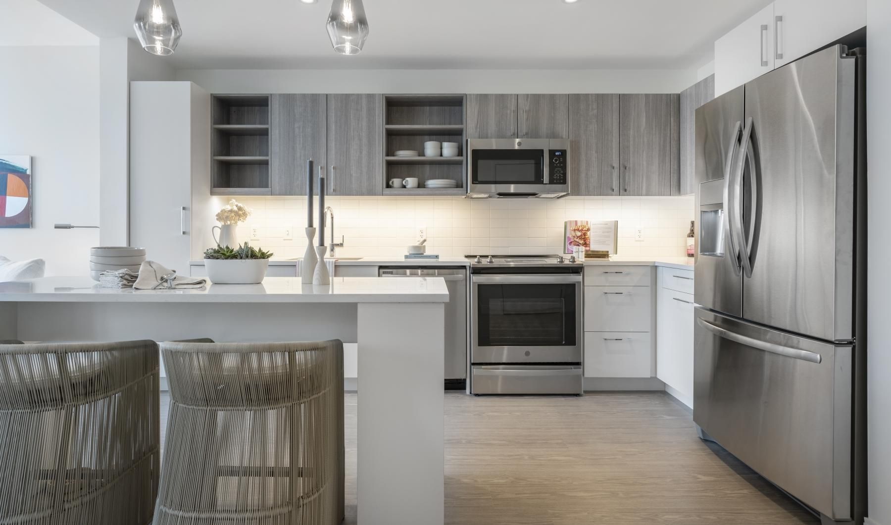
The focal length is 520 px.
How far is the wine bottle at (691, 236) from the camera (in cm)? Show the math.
Edge pixels: (690, 220), (690, 257)
Real size ≈ 28.6 cm
Apparent size = 257 - 220 = 37 px
Depth = focal length · real size / apparent size = 520 · 28.6 / 37 = 401.9 cm
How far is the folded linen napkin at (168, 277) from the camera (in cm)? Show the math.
Edge pixels: (134, 282), (206, 282)
Real size ≈ 25.3 cm
Apparent size = 206 - 134 = 72 px
Depth = focal length · real size / apparent size = 520 · 25.3 / 72 = 182.7 cm
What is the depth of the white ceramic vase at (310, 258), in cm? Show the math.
Edge pixels: (313, 227), (306, 284)
Real size ≈ 21.9 cm
Apparent size = √((313 - 306)² + (284 - 227)²) = 57 px
Depth = focal length · real size / apparent size = 520 · 21.9 / 57 = 199.8 cm
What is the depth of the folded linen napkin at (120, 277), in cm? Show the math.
Edge pixels: (98, 278), (137, 278)
Real size ≈ 13.4 cm
Apparent size = 137 - 98 = 39 px
Depth = focal length · real size / apparent size = 520 · 13.4 / 39 = 178.7 cm
